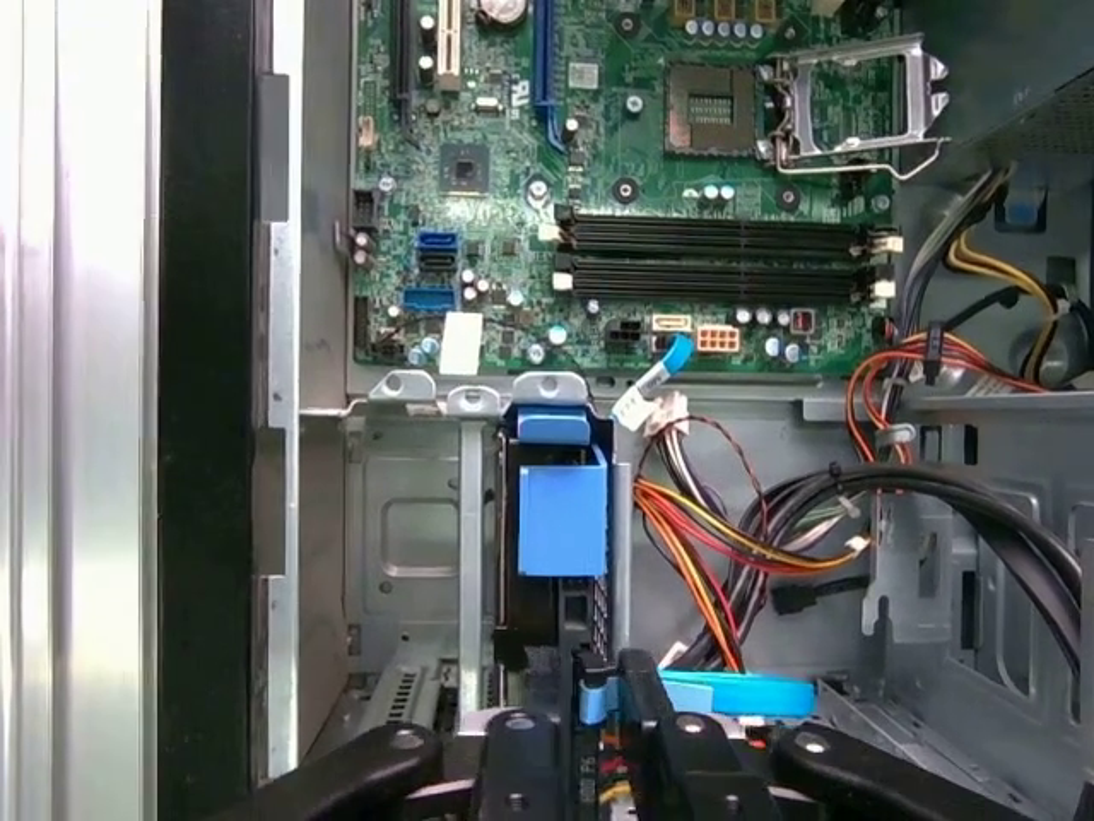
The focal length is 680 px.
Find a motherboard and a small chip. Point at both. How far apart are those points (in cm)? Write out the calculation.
Motherboard: pixel (568, 175), depth ≈ 29.8 cm
Small chip: pixel (583, 76), depth ≈ 29.8 cm
Offset in the image plane ≈ 4.5 cm
Depth offset = 29.8 - 29.8 = 0.0 cm
Total distance = √(offset in the image plane² + depth offset²) = √(4.5² + 0.0²) = 4.5 cm
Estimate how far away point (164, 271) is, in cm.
13.7
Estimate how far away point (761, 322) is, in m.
0.29
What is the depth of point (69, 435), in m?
0.30
